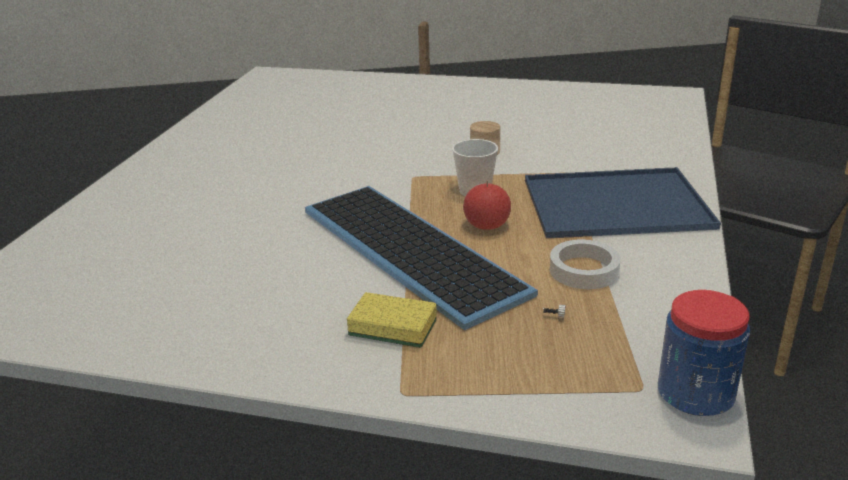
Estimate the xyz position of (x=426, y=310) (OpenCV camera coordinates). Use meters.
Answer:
(0.003, 0.092, 1.060)

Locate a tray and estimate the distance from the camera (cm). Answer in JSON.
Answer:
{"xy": [618, 203], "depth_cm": 136.2}

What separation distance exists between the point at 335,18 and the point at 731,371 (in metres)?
4.06

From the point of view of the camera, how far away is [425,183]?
4.794 ft

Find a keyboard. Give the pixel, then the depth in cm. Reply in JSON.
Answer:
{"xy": [422, 257], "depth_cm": 120.0}

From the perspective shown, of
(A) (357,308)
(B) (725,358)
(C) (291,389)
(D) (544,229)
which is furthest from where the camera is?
(D) (544,229)

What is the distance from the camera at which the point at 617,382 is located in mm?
964

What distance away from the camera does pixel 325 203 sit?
136.6 centimetres

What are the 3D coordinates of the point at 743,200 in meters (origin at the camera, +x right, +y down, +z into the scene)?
(0.851, -0.105, 2.153)

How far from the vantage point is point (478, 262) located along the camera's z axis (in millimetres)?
1185

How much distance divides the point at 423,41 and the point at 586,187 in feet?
8.99

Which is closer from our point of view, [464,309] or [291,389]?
[291,389]

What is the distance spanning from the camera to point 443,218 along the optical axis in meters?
1.34

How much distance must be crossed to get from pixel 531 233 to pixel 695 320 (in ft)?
1.47

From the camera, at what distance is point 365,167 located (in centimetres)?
153.5

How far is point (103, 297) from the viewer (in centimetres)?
116.7

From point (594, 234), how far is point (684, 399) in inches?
16.33

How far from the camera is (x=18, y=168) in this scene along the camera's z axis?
143.76 inches

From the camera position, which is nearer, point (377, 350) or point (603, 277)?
point (377, 350)
